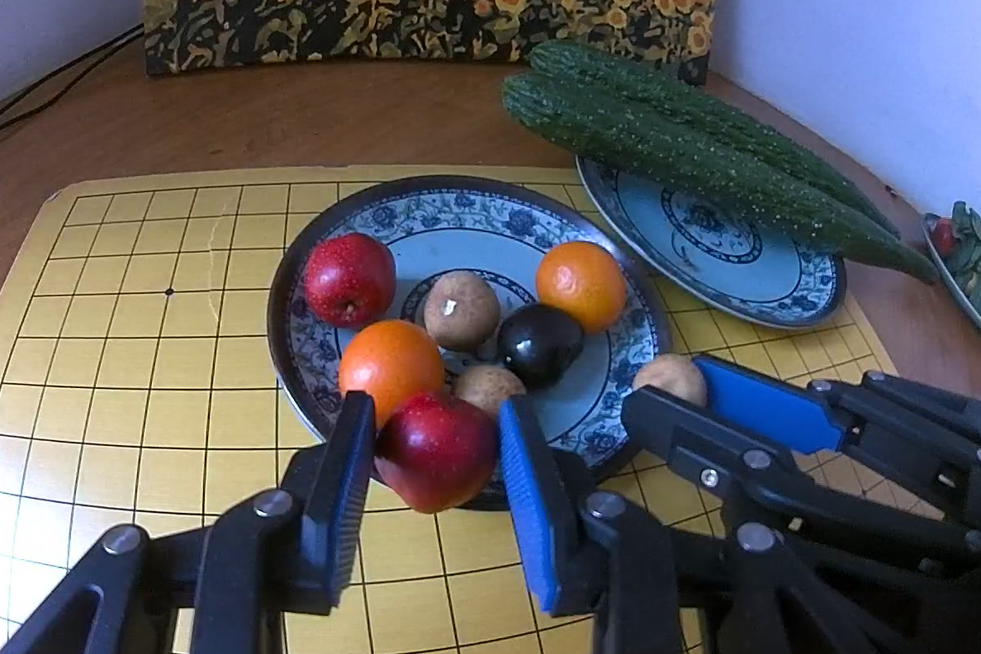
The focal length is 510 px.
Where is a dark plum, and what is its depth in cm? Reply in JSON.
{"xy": [538, 343], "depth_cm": 15.8}
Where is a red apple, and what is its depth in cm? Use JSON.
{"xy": [348, 277], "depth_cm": 16.1}
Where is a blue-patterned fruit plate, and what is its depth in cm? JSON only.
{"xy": [438, 210], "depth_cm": 22.4}
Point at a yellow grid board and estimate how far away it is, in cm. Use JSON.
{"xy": [124, 375], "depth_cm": 15.7}
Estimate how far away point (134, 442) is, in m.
0.14
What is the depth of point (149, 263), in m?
0.19
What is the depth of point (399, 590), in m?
0.12
